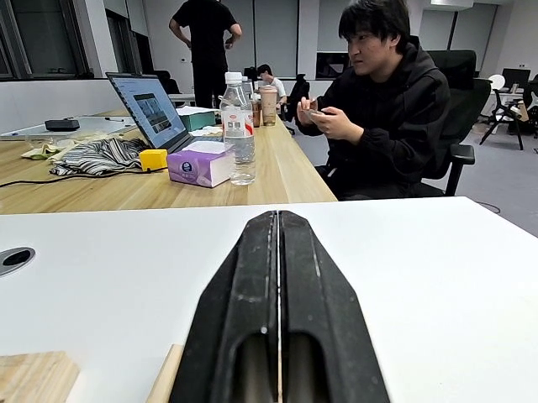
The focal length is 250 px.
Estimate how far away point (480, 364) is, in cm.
20.1
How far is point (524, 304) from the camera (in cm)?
25.8
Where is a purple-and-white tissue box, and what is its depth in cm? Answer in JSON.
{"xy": [200, 162], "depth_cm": 54.0}
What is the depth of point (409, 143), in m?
0.851
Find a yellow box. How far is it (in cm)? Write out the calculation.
Pixel: (153, 159)
Edges: (153, 149), (153, 170)
Span in the image = 170 − 149 = 21 px
Actual span ≈ 5.3 cm
Depth = focal length × actual span ÷ span in the image = 250 × 5.3 ÷ 21 = 63.1 cm
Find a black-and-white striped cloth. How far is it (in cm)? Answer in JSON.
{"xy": [97, 154], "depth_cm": 68.8}
